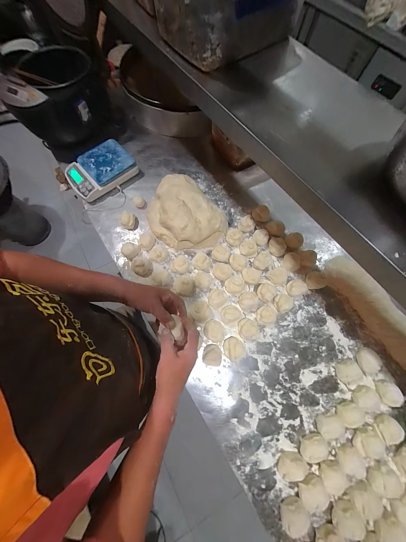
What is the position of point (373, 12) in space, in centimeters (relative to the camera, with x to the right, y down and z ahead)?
(69.6, -105.3, 76.0)

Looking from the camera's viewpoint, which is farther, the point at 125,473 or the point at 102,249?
the point at 102,249

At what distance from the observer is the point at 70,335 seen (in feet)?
0.811

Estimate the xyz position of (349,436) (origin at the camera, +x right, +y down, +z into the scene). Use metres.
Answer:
(0.351, 0.395, 0.453)

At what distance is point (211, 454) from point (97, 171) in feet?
5.088

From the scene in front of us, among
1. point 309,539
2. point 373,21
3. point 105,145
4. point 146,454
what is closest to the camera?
point 146,454

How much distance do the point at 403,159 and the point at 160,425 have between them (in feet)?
1.708

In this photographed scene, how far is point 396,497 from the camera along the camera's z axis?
401 millimetres

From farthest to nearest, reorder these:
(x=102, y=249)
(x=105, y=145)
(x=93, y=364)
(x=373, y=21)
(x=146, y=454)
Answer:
(x=102, y=249)
(x=373, y=21)
(x=105, y=145)
(x=146, y=454)
(x=93, y=364)

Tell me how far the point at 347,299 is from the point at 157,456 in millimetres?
603

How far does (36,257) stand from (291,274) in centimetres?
61.5

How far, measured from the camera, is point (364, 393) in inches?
17.79

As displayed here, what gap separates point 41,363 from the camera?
0.636 feet

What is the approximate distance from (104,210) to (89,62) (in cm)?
44.4

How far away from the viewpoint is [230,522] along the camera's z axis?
3.116 feet

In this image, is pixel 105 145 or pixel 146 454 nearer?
pixel 146 454

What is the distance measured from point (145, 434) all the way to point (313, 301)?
509 millimetres

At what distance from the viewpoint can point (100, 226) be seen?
60.0cm

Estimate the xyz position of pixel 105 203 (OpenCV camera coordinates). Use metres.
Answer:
(-0.331, -0.230, 0.628)

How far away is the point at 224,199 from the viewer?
2.157 feet

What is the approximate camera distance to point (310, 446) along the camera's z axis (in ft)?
1.381

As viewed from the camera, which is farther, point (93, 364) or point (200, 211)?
point (200, 211)

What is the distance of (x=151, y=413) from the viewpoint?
30.0 centimetres
